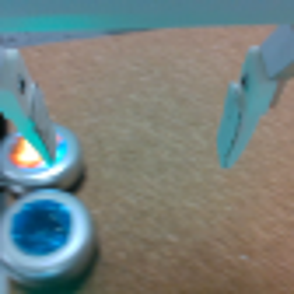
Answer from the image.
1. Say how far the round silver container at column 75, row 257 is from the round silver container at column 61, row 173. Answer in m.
0.073 m
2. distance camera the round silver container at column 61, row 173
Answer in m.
0.298 m
